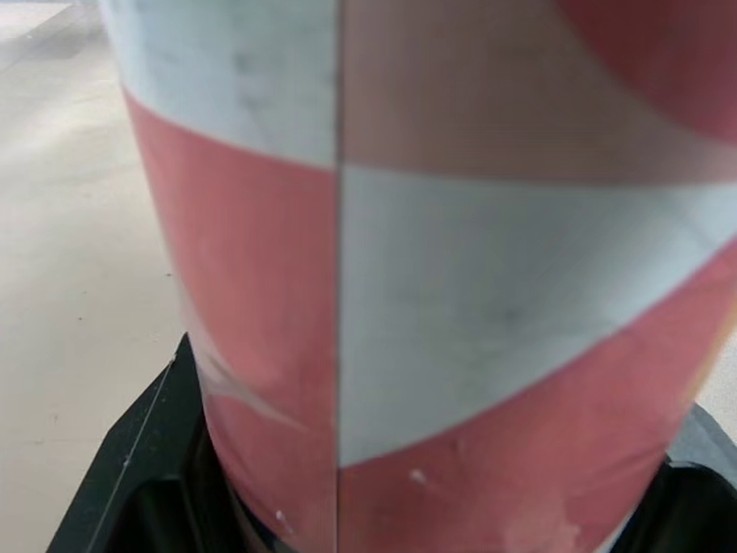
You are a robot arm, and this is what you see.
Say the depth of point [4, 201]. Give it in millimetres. 221
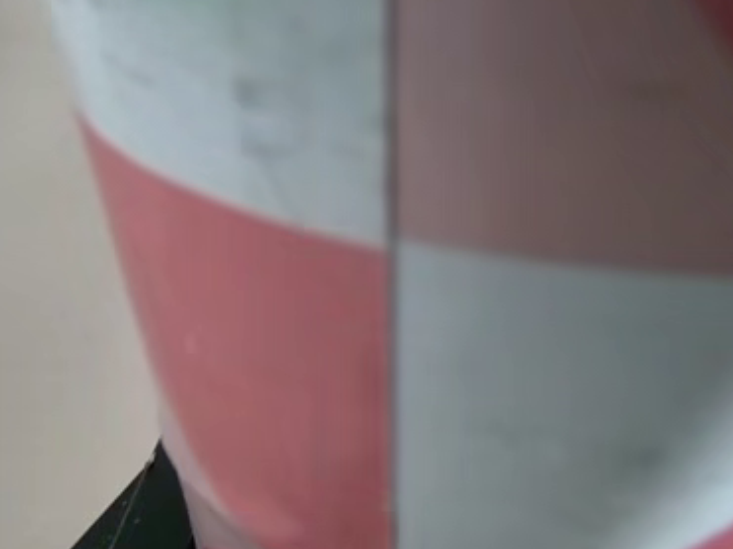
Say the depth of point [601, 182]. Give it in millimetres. 44
